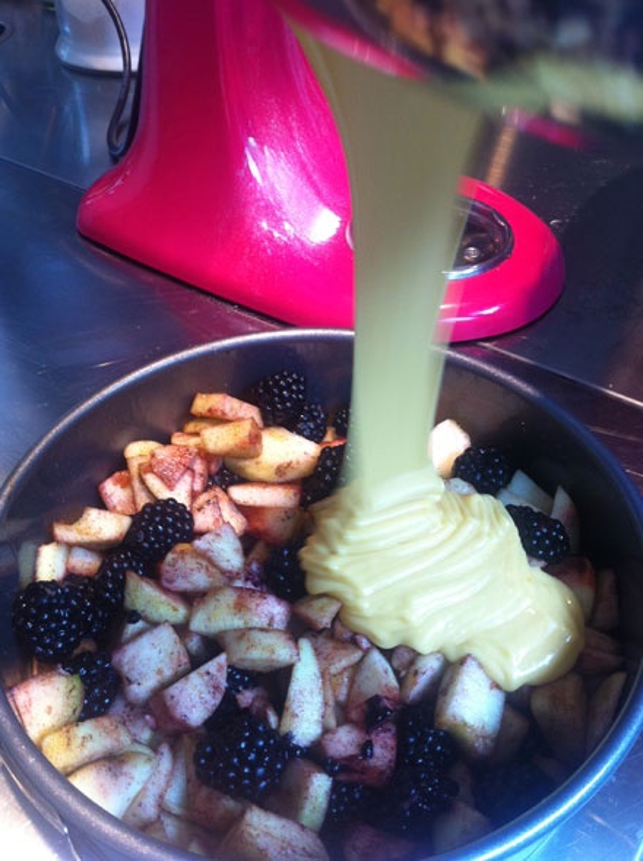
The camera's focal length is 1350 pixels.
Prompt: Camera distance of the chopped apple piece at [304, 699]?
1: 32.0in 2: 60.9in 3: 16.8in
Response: 3

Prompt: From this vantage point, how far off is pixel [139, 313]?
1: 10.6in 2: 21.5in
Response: 2

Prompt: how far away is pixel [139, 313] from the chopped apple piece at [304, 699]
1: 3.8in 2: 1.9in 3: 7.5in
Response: 3

